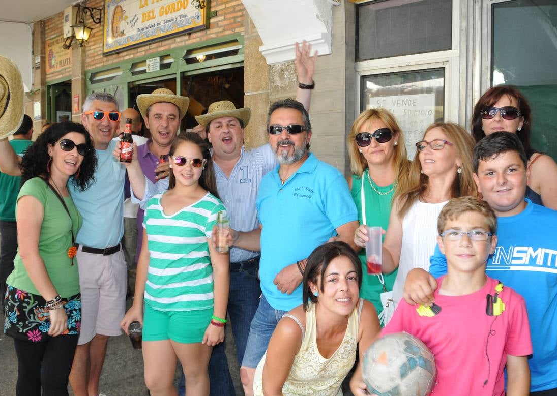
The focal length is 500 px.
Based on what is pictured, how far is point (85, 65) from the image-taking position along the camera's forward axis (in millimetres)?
10736

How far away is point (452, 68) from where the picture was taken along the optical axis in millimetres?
4719

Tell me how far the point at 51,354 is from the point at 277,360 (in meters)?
1.36

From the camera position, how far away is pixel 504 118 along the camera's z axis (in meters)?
2.75

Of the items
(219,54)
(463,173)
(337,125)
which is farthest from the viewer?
(219,54)

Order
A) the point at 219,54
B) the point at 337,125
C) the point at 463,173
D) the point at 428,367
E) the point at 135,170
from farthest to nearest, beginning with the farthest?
the point at 219,54 → the point at 337,125 → the point at 135,170 → the point at 463,173 → the point at 428,367

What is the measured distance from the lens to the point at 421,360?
5.84 ft

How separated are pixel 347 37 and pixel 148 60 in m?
4.82

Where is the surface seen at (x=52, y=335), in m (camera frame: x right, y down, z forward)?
(-1.22, 0.74, 2.72)

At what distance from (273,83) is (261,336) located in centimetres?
397

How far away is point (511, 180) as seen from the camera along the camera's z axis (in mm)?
2102

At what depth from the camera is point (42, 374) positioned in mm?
2740

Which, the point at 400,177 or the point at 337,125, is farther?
the point at 337,125

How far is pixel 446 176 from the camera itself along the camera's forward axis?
253 cm

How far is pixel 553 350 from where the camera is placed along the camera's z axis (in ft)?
6.70

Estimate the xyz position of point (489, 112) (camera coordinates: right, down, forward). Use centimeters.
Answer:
(118, -48, 279)

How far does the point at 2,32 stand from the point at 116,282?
11332 mm

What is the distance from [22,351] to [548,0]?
461cm

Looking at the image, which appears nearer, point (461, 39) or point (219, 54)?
point (461, 39)

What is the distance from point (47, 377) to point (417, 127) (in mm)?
3985

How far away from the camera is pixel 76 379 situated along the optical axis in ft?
10.8

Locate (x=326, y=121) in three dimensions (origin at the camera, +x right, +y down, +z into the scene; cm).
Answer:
(53, -86, 561)

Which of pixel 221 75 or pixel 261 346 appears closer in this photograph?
pixel 261 346
